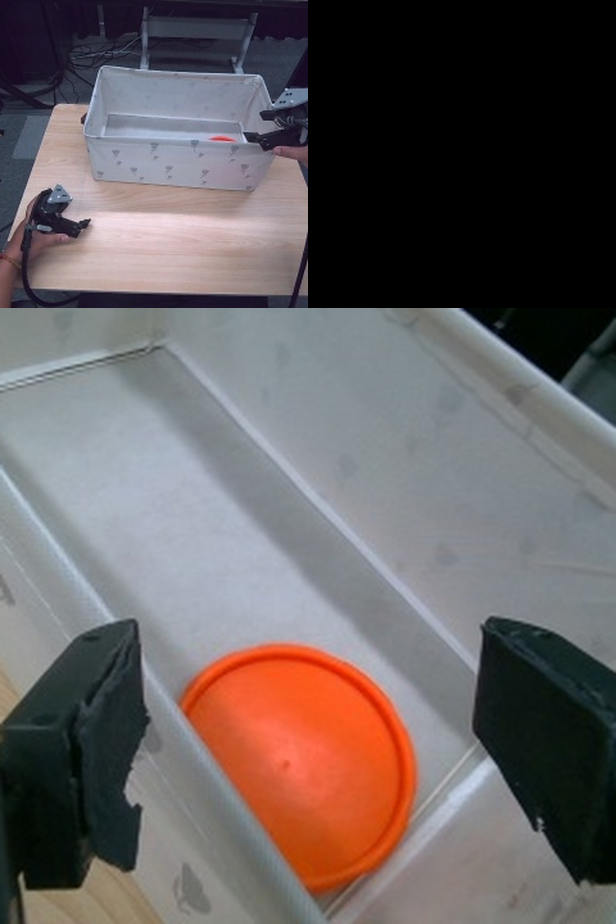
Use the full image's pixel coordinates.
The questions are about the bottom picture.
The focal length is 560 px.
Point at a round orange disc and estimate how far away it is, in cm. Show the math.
Position in the image: (303, 758)
Edges: (248, 650), (389, 852)
Span in pixels = √((389 − 248)² + (852 − 650)²) = 246 px
True span ≈ 14.4 cm
Distance from the camera = focal length × true span / span in pixels = 560 × 14.4 / 246 = 32.8 cm
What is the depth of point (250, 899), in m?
0.14
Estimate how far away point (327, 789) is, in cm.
33.2
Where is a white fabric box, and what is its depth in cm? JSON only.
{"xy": [543, 476], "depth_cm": 31.9}
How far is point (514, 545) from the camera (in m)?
0.35
